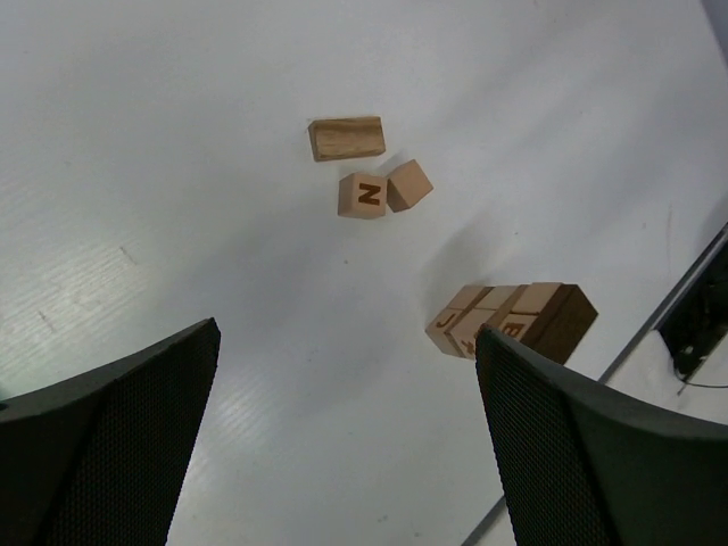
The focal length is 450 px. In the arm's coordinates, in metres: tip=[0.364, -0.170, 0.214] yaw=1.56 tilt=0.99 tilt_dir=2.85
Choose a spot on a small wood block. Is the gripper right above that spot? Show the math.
Small wood block: pixel (347, 137)
Spot straight below the gripper: (252, 310)
Gap right in the picture: about 0.070 m
Gap up in the picture: about 0.139 m
Picture right, in the arm's axes = (cos(yaw), sin(yaw)) = (cos(1.56), sin(1.56)) = (0.011, 1.000)
Picture up, in the arm's axes = (-sin(yaw), cos(yaw)) = (-1.000, 0.011)
Move = gap right * picture right + gap up * picture up = 0.070 * (0.011, 1.000) + 0.139 * (-1.000, 0.011) = (-0.138, 0.072) m
Goal = tip + move = (0.364, -0.170) + (-0.138, 0.072) = (0.226, -0.098) m
Length of the move = sqrt((-0.138)^2 + 0.072^2) = 0.156 m
Lined up (within 0.02 m)? 0.156 >= 0.02, so no
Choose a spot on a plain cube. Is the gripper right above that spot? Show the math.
Plain cube: pixel (411, 184)
Spot straight below the gripper: (252, 310)
Gap right in the picture: about 0.120 m
Gap up in the picture: about 0.102 m
Picture right, in the arm's axes = (cos(yaw), sin(yaw)) = (cos(1.56), sin(1.56)) = (0.011, 1.000)
Picture up, in the arm's axes = (-sin(yaw), cos(yaw)) = (-1.000, 0.011)
Move = gap right * picture right + gap up * picture up = 0.120 * (0.011, 1.000) + 0.102 * (-1.000, 0.011) = (-0.101, 0.121) m
Goal = tip + move = (0.364, -0.170) + (-0.101, 0.121) = (0.263, -0.049) m
Length of the move = sqrt((-0.101)^2 + 0.121^2) = 0.158 m
Lined up (within 0.02 m)? 0.158 >= 0.02, so no
